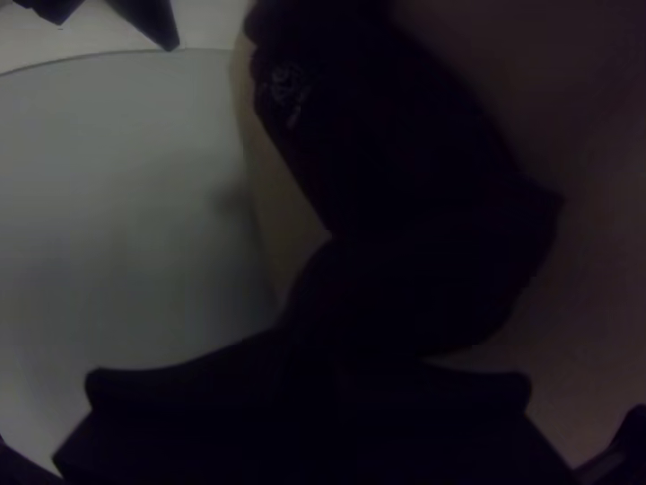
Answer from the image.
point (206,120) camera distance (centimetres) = 72
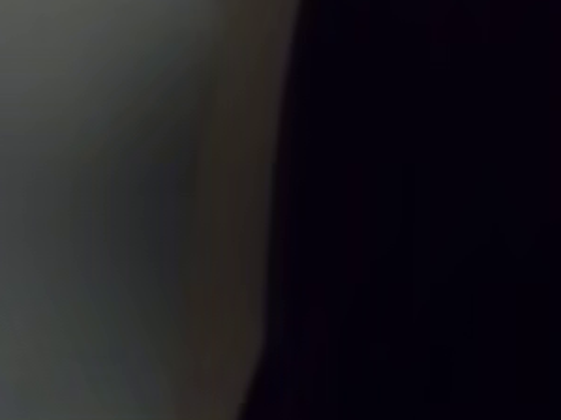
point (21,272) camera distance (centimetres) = 54
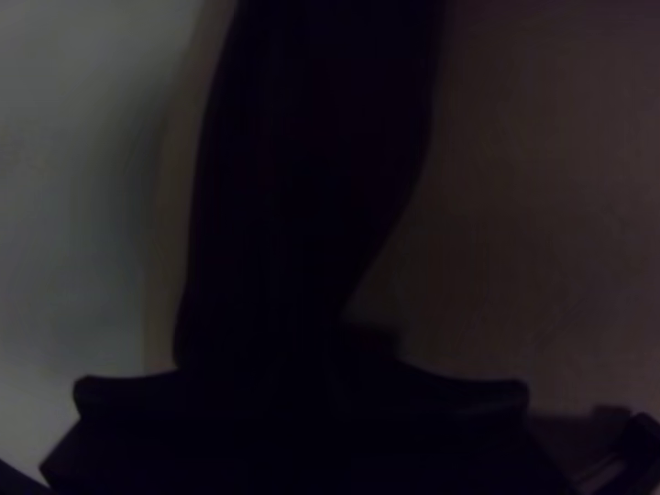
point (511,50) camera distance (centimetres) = 7
